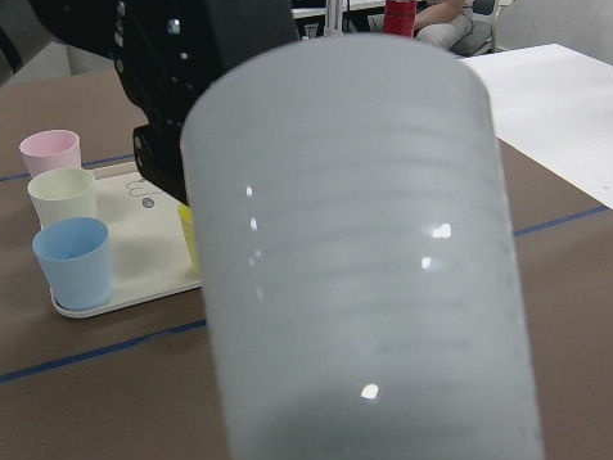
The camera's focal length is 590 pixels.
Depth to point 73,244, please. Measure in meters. The camera is 0.639 m from point 73,244.
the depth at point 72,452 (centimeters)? Roughly 50.0 cm from the viewpoint.
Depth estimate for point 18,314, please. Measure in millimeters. Somewhere near 633 mm.
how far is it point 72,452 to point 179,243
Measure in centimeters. Close to 29.8 cm.
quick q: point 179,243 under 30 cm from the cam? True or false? False.
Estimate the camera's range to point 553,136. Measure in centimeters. The depth is 122.8 cm.
